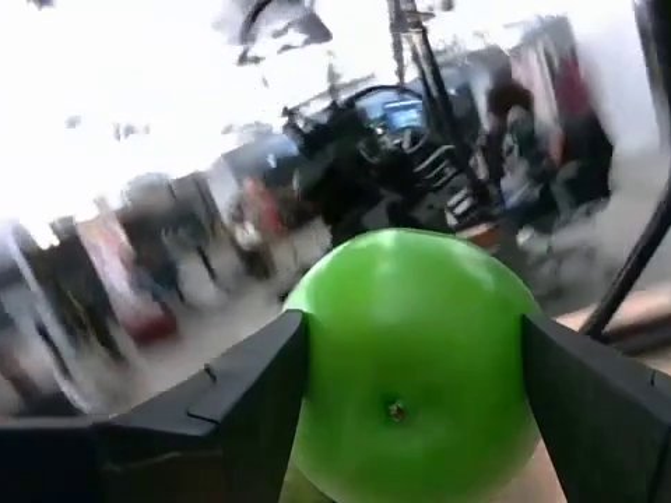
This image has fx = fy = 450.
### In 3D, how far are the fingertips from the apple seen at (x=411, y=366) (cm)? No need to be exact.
The fingertips are 2 cm from the apple seen at (x=411, y=366).

